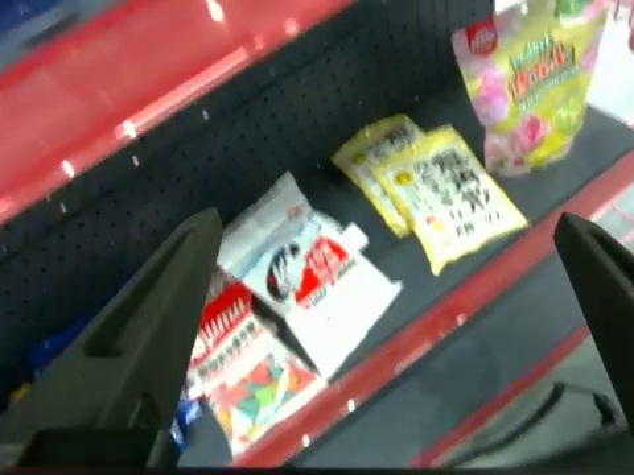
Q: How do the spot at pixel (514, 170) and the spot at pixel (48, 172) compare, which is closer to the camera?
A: Going with the spot at pixel (48, 172).
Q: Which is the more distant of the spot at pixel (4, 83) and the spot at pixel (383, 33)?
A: The spot at pixel (383, 33), it's more distant.
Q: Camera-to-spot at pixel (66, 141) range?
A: Its depth is about 17.3 cm.
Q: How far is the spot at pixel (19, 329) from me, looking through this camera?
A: Roughly 58.2 cm from the viewpoint.
